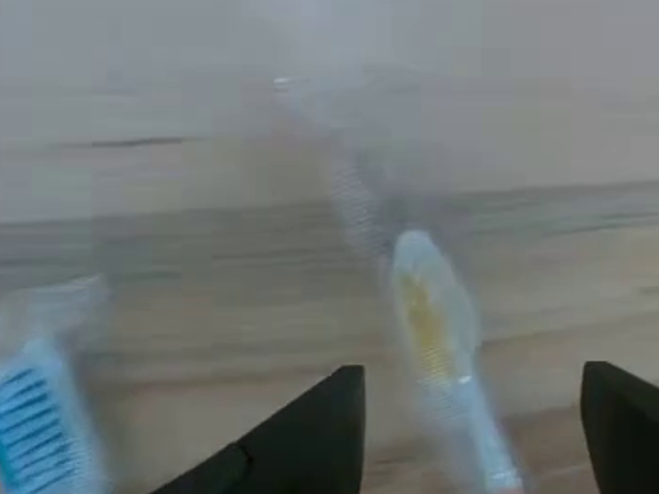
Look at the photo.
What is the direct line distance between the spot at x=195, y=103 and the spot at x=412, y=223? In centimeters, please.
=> 5.0
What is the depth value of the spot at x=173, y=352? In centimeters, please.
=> 13.3
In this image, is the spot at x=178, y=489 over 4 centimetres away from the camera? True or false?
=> true
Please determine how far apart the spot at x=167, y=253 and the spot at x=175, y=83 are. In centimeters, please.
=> 3.4
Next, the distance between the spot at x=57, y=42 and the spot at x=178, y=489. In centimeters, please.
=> 9.3
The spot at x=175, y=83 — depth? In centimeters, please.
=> 12.5
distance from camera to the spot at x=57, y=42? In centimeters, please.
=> 12.3
